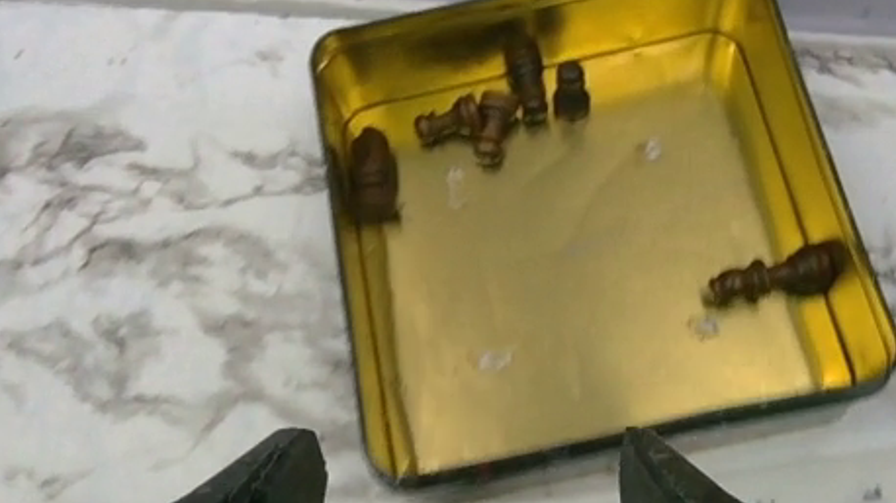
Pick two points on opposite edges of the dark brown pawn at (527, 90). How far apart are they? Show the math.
Physical size ≈ 3.5 cm
Endpoints: (521, 38), (532, 123)
Size in pixels = sqrt((532 - 521)^2 + (123 - 38)^2) = 86 px
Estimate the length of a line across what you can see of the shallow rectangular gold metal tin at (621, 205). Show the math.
Physical size ≈ 18.2 cm
Endpoints: (340, 267), (829, 161)
Size in pixels = sqrt((829 - 340)^2 + (267 - 161)^2) = 500 px
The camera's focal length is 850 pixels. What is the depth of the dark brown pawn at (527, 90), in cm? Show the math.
Depth = focal length * physical size / size in pixels = 850 * 3.5 / 86 = 34.6 cm
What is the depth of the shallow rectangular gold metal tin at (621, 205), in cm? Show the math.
Depth = focal length * physical size / size in pixels = 850 * 18.2 / 500 = 30.9 cm
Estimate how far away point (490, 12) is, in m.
0.330
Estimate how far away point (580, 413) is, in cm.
31.4
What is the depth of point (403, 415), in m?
0.317
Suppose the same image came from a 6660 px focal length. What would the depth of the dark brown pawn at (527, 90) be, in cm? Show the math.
Depth = focal length * physical size / size in pixels = 6660 * 3.5 / 86 = 271.0 cm
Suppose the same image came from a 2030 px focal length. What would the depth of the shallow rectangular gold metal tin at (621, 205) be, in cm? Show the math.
Depth = focal length * physical size / size in pixels = 2030 * 18.2 / 500 = 73.9 cm
